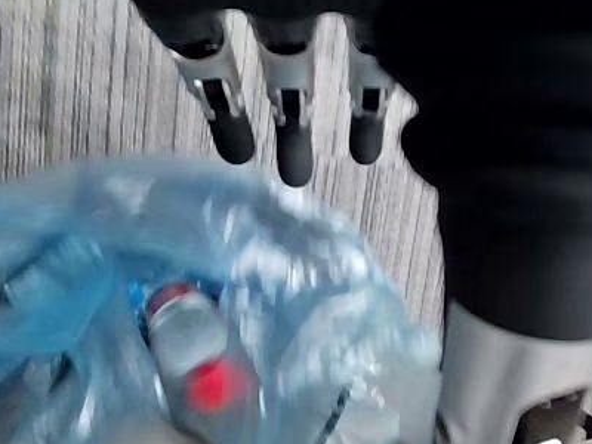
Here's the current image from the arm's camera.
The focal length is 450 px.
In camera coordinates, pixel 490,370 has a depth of 6.3 centimetres.
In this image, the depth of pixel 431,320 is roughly 62.5 centimetres.
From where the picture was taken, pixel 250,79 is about 46.3 centimetres away.
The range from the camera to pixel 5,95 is 39.3 centimetres.
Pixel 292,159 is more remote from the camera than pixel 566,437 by 11.0 centimetres.
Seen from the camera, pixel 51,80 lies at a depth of 40.5 centimetres.
